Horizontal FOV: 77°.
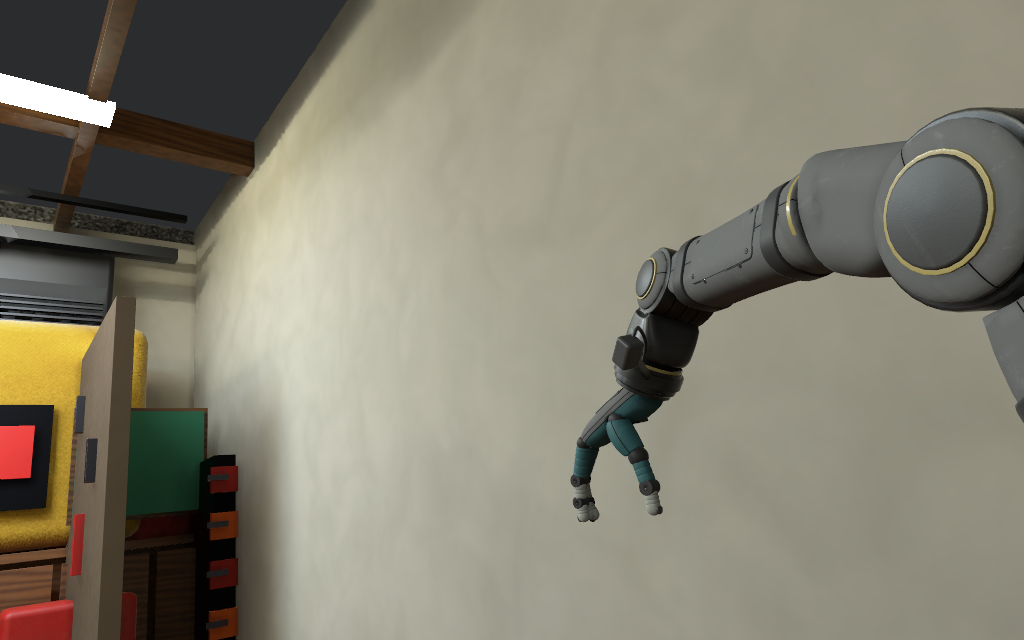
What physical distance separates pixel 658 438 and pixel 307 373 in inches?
102.77

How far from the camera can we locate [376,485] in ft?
10.084

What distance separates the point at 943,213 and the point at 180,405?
6.425 m

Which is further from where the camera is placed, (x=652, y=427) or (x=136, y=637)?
(x=136, y=637)

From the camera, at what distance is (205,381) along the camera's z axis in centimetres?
563.1

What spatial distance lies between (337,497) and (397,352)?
94.1cm

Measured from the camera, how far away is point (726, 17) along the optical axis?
1767 mm

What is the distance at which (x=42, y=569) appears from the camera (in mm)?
4274

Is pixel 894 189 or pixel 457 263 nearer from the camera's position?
pixel 894 189

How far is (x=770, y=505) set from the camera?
1.548m

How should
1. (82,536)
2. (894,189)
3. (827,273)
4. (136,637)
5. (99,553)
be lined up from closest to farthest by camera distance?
1. (894,189)
2. (827,273)
3. (99,553)
4. (82,536)
5. (136,637)

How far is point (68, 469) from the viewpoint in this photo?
452.4cm

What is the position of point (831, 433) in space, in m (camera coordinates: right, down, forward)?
(0.719, 0.255, 1.452)

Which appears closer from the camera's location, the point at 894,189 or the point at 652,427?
the point at 894,189

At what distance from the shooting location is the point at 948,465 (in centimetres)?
127.2

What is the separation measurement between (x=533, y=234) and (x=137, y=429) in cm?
394.0

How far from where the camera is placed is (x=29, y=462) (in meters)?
4.333

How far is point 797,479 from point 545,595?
98.5 cm

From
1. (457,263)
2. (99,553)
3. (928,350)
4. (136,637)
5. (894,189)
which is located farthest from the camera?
(136,637)

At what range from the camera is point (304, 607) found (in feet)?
11.794

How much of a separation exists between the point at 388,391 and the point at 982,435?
2.360 m

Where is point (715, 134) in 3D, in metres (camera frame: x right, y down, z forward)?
(0.556, -0.506, 1.761)

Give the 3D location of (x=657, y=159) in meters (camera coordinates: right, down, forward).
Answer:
(0.431, -0.476, 1.912)
